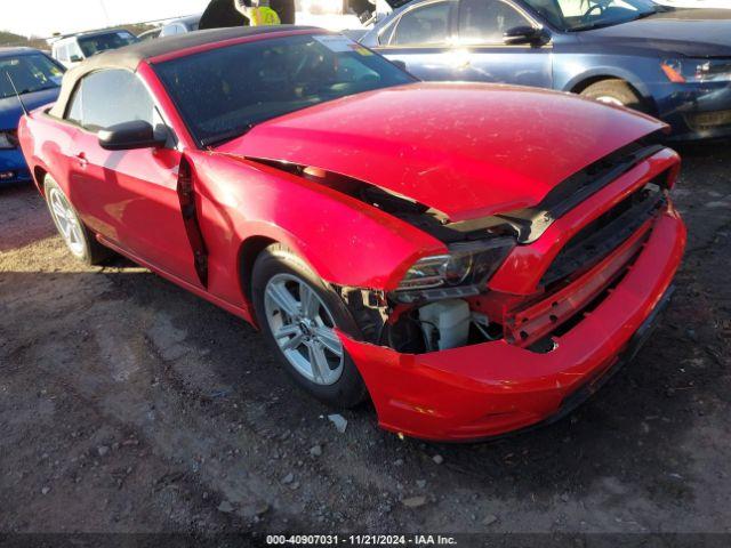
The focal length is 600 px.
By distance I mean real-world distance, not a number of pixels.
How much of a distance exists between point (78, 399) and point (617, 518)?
2.60 meters

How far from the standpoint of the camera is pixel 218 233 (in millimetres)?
2844

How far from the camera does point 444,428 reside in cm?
216

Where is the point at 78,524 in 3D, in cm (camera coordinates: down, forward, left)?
(98, 234, 113)

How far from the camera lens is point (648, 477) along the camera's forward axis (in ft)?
7.16

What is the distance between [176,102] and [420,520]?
232cm

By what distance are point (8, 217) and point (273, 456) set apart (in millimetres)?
5331

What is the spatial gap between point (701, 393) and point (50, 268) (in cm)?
465

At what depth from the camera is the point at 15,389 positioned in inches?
129

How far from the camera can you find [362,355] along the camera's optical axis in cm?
218

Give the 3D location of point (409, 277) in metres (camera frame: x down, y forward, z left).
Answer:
(0.01, 2.10, -0.15)

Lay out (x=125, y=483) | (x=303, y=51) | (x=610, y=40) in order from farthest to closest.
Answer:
(x=610, y=40), (x=303, y=51), (x=125, y=483)

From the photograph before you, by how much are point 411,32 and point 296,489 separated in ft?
17.4

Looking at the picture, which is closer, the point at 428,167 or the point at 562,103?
the point at 428,167

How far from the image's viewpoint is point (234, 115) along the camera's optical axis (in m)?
3.11

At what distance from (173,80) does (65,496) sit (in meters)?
2.09

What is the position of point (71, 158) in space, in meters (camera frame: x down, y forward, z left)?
(-0.76, 3.93, 1.94)

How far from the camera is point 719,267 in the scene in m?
3.48

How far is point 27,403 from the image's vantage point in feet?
10.3

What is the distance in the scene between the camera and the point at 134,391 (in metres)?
3.11

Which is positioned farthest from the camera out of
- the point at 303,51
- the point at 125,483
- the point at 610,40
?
the point at 610,40

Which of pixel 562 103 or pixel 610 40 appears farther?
pixel 610 40

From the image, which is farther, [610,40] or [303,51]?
[610,40]
